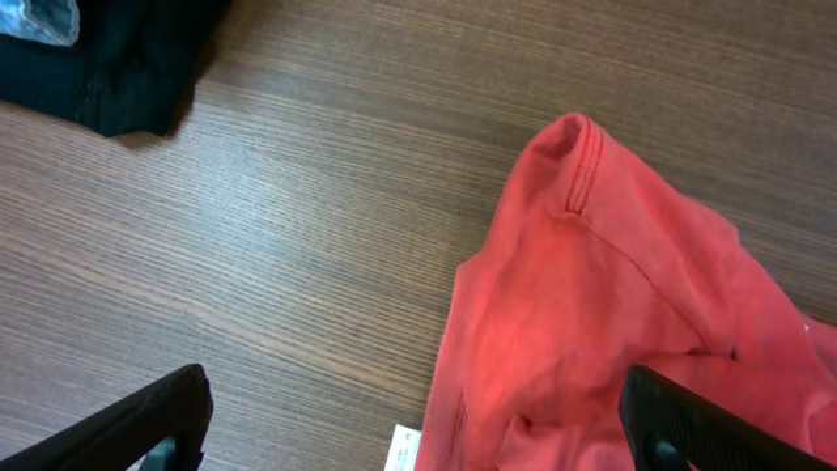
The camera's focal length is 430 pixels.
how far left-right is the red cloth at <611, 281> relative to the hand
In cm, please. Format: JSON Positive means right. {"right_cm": 9.1}
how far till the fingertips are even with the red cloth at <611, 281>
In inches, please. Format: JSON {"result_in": 3.9}
